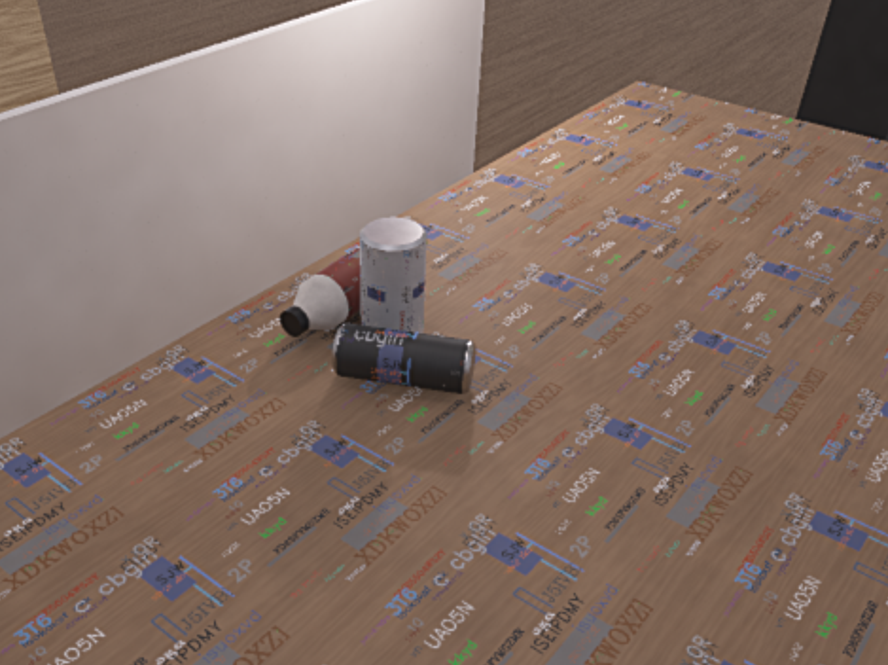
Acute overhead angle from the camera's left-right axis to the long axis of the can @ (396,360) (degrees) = 10
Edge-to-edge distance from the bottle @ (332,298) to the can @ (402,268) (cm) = 0.8
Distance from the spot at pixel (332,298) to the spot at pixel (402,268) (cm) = 9.3
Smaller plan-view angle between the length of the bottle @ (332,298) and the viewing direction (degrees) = 32
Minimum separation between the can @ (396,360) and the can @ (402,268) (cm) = 1.6
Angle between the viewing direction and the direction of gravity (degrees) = 56
